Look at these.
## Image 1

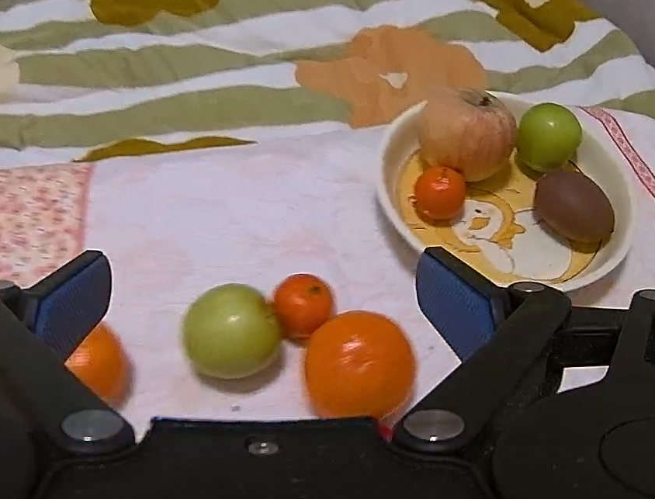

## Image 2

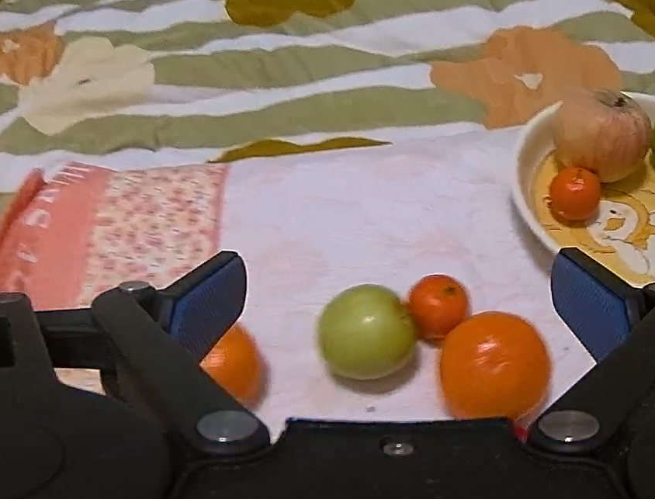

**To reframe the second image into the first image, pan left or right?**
right

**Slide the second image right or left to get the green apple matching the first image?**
left

